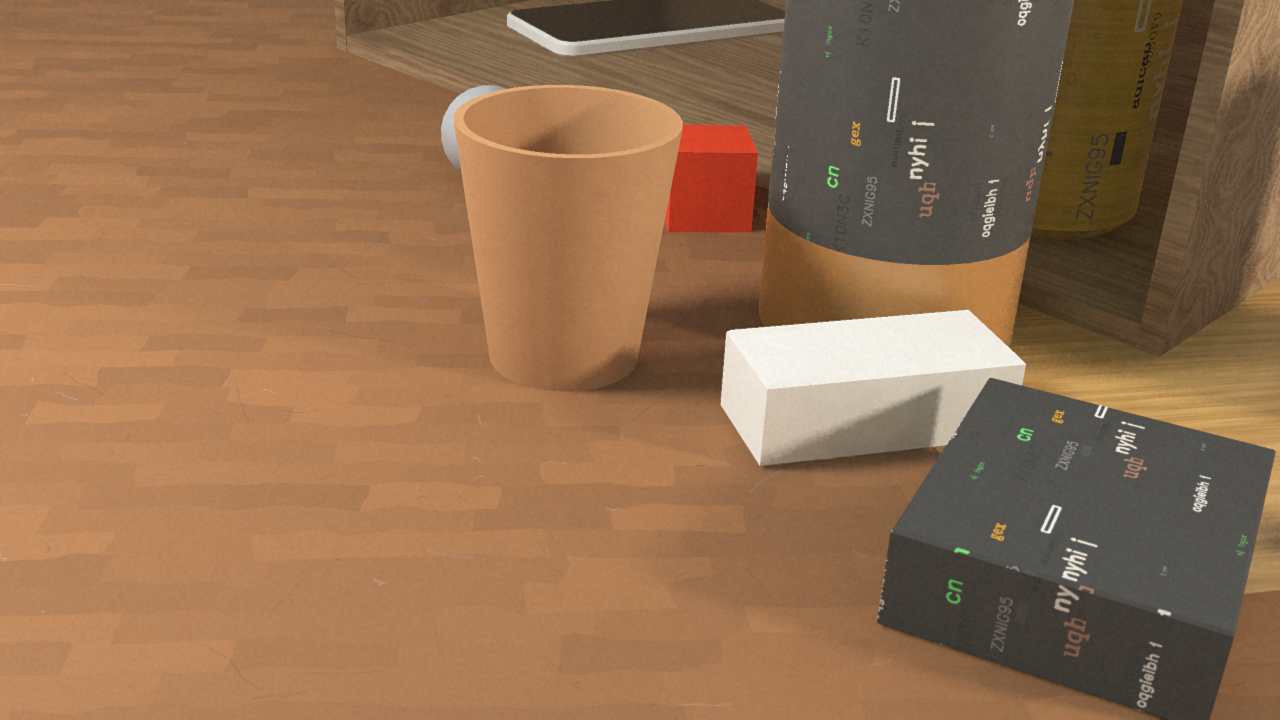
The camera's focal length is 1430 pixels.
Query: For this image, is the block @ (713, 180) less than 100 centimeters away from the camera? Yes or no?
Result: Yes
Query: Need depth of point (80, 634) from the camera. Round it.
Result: ~33 centimeters
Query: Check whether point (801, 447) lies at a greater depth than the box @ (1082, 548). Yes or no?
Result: Yes
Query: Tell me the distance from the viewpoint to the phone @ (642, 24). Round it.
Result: ~78 centimeters
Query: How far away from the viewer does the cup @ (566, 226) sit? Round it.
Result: ~41 centimeters
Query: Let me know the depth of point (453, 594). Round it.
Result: ~35 centimeters
